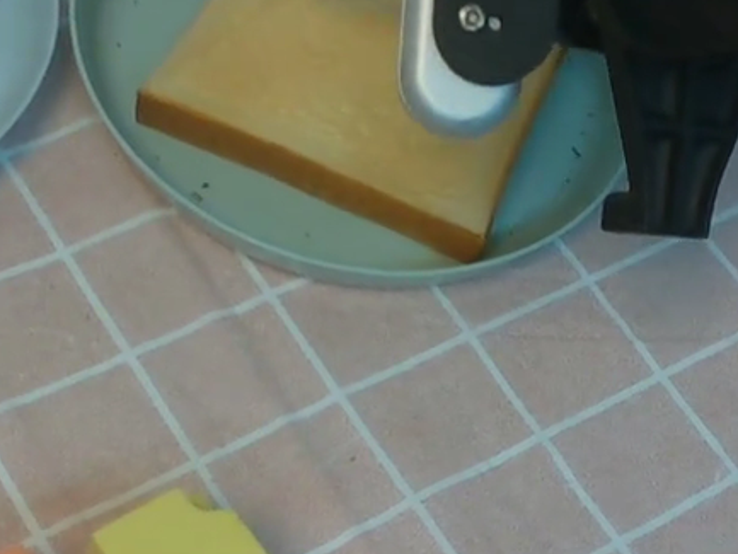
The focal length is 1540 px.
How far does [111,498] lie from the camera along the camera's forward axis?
44.1 cm

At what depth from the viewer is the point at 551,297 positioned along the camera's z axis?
0.531 meters

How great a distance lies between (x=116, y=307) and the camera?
1.571 ft

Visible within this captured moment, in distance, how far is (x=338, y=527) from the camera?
0.455 m

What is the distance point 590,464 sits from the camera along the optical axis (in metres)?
0.492

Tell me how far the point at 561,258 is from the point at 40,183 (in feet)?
0.591

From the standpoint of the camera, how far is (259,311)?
0.492 metres

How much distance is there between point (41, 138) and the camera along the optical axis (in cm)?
50.3

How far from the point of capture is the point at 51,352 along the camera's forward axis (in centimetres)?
46.5

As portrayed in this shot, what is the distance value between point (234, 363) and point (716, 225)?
0.199 meters

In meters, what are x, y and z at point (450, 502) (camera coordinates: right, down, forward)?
(0.025, 0.069, 0.470)

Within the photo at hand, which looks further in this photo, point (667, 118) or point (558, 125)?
point (558, 125)

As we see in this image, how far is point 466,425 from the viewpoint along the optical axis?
0.489m

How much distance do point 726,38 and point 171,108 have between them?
0.609 ft

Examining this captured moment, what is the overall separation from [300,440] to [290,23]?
14.0cm

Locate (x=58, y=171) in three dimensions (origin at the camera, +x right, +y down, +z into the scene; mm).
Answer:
(-99, -34, 500)

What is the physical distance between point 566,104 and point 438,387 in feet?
0.377

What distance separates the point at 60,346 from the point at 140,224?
0.175 ft

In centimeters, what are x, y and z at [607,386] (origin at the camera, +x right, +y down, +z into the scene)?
(8.0, 3.7, 51.4)
